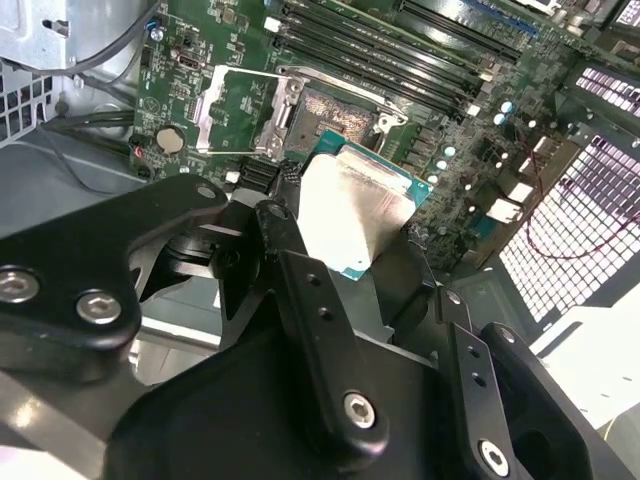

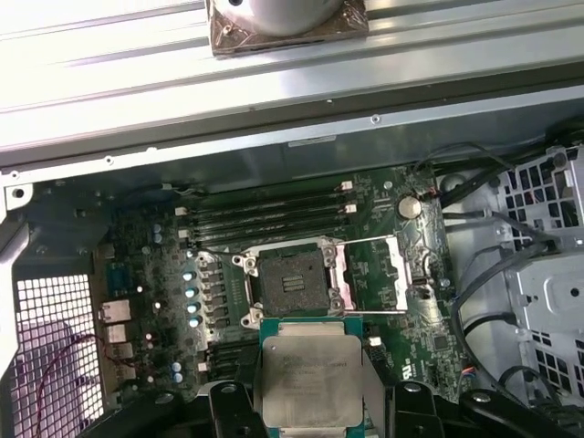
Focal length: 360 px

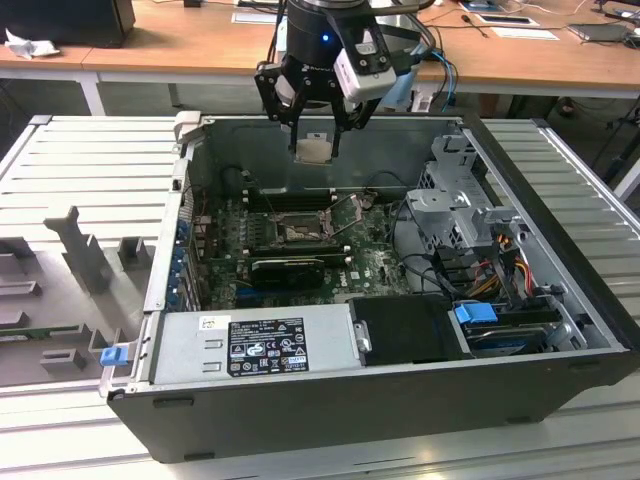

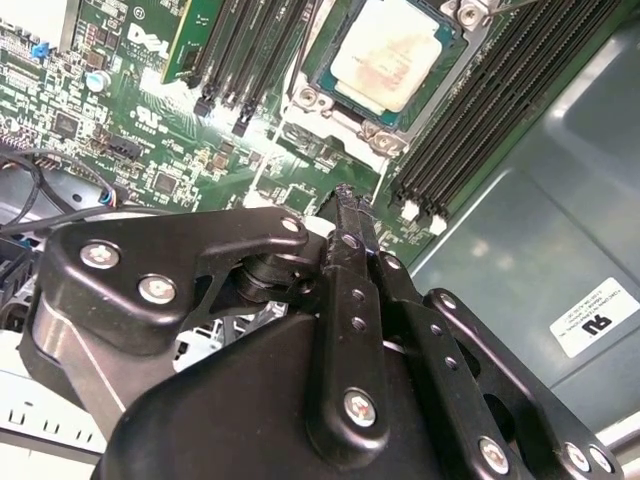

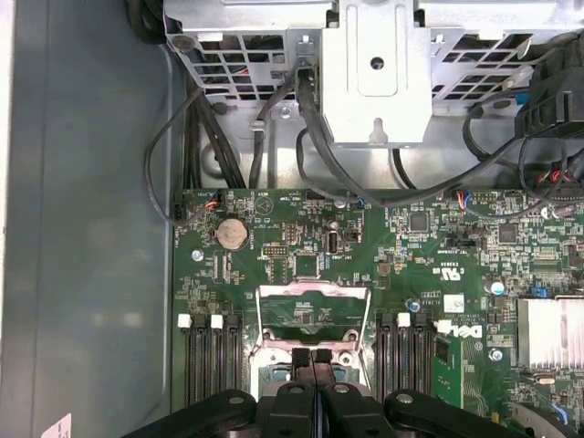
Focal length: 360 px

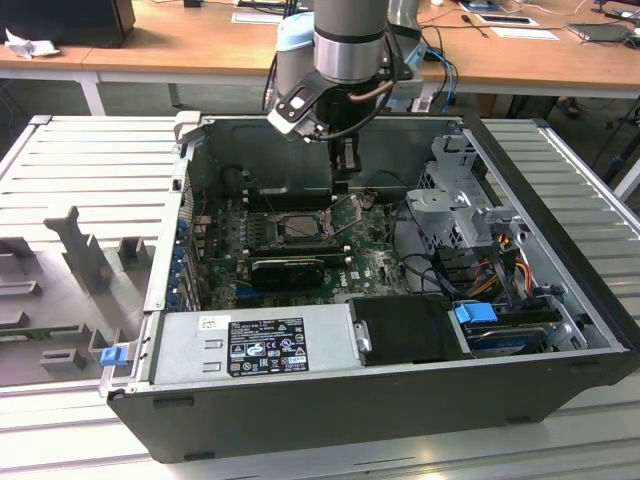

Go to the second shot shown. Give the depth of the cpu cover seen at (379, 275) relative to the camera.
Estimated at 324 millimetres.
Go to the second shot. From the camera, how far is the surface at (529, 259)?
Roughly 251 millimetres.
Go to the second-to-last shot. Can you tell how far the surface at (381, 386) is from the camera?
About 231 millimetres.
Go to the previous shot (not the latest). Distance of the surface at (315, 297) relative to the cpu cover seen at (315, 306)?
Looks like 5 millimetres.
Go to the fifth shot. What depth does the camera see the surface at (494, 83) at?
Looks like 221 millimetres.
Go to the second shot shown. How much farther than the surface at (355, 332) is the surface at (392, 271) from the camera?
Just about 150 millimetres.
